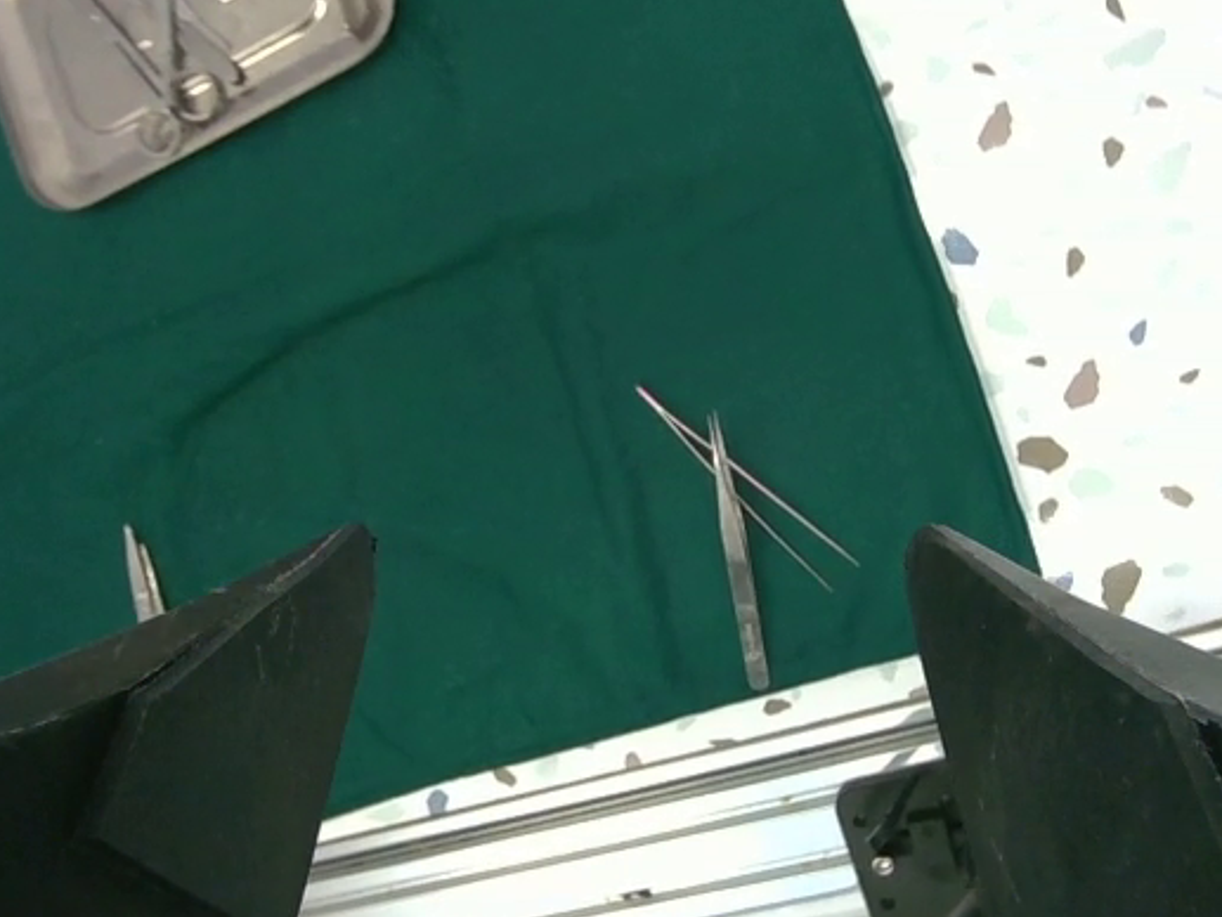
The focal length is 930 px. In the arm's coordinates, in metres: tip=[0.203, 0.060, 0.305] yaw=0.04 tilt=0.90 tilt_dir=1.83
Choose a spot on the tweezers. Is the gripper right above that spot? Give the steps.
Tweezers: at (731, 521)
Spot straight below the gripper: (809, 473)
Gap right in the image ~ -0.036 m
Gap up in the image ~ -0.023 m
Image right, in the arm's axes = (cos(yaw), sin(yaw)) = (cos(0.04), sin(0.04)) = (0.999, 0.040)
Image up, in the arm's axes = (-sin(yaw), cos(yaw)) = (-0.040, 0.999)
Move = gap right * image right + gap up * image up = -0.036 * (0.999, 0.040) + (-0.023) * (-0.040, 0.999) = (-0.035, -0.024) m
New position = tip + move = (0.203, 0.060) + (-0.035, -0.024) = (0.168, 0.036) m
Length of the move = sqrt((-0.035)**2 + (-0.024)**2) = 0.042 m
Lined up (within 0.02 m)? 0.042 >= 0.02, so no
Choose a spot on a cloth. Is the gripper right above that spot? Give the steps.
Cloth: at (611, 171)
Spot straight below the gripper: (809, 473)
Gap right in the image ~ -0.094 m
Gap up in the image ~ 0.143 m
Image right, in the arm's axes = (cos(yaw), sin(yaw)) = (cos(0.04), sin(0.04)) = (0.999, 0.040)
Image up, in the arm's axes = (-sin(yaw), cos(yaw)) = (-0.040, 0.999)
Move = gap right * image right + gap up * image up = -0.094 * (0.999, 0.040) + 0.143 * (-0.040, 0.999) = (-0.100, 0.139) m
New position = tip + move = (0.203, 0.060) + (-0.100, 0.139) = (0.103, 0.199) m
Length of the move = sqrt((-0.100)**2 + 0.139**2) = 0.171 m
Lined up (within 0.02 m)? 0.171 >= 0.02, so no
